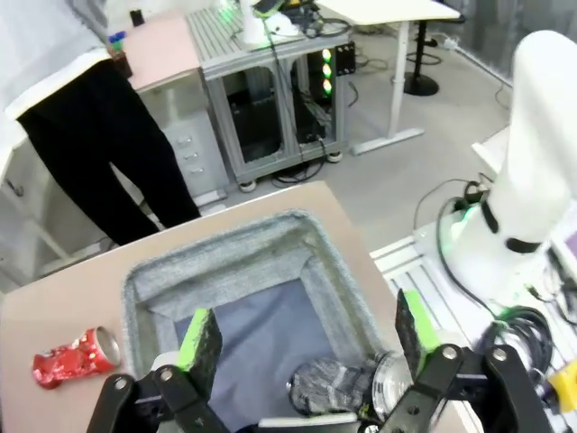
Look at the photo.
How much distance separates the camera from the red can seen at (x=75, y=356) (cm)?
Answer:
30.3
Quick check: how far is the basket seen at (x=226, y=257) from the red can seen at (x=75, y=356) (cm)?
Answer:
22.4
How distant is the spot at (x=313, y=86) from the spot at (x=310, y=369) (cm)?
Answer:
179.9
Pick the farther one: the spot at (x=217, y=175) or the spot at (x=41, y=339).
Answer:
spot at (x=217, y=175)
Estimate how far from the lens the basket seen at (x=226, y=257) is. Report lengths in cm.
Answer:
34.9
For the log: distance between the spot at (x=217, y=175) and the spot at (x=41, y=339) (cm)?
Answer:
133.2
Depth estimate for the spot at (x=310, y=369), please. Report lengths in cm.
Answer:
27.3
